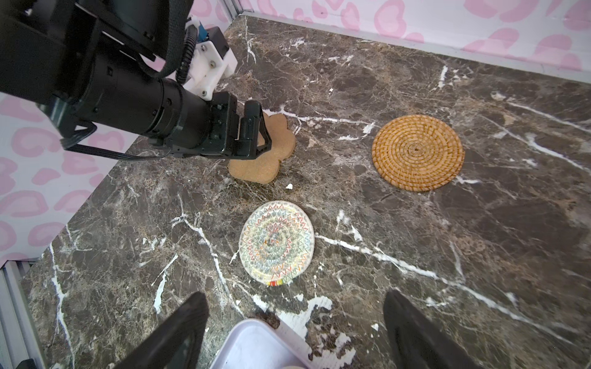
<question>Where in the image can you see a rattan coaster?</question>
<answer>(x=417, y=151)</answer>
